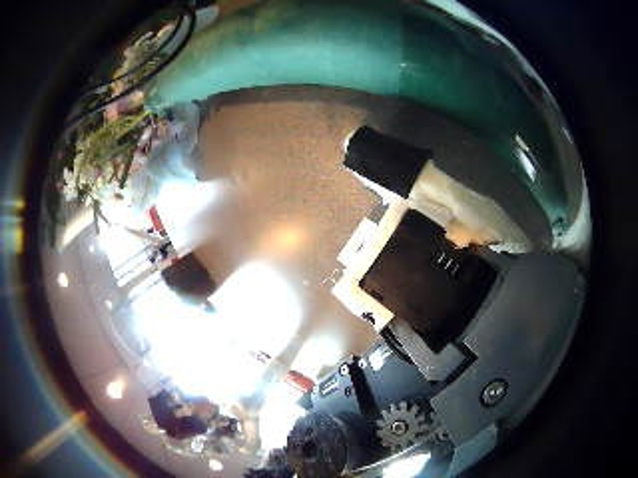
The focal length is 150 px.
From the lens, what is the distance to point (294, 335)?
7.43 inches

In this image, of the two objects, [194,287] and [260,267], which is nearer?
[260,267]

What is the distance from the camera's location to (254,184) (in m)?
0.096

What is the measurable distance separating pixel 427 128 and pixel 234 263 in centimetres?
20.8

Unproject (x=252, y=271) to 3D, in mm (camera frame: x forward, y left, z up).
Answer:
(155, 68, -40)

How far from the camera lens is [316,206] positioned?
8.1 centimetres

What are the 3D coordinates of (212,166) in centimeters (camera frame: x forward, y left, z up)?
(11.1, 9.1, 6.2)

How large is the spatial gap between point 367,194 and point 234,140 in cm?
9.6

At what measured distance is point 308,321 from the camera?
147mm

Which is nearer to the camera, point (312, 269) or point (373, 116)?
point (373, 116)

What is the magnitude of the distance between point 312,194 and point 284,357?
42.7 centimetres

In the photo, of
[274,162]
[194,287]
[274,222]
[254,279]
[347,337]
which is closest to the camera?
[274,162]

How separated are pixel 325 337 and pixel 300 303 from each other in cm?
5.6

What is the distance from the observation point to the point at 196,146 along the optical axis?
0.368ft

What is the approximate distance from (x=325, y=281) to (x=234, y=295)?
0.219 meters

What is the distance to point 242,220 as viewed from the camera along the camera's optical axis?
0.121 m

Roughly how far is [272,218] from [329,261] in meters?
0.049

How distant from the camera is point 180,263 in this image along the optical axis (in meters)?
0.249

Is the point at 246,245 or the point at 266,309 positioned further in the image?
the point at 266,309

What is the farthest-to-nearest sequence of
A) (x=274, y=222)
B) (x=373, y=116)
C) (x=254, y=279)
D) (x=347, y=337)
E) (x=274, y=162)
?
(x=254, y=279), (x=347, y=337), (x=274, y=222), (x=274, y=162), (x=373, y=116)

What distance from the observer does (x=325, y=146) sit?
64 millimetres

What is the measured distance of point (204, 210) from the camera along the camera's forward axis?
155 mm

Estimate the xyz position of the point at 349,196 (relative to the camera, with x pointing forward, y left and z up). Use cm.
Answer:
(6.9, -1.7, 1.9)
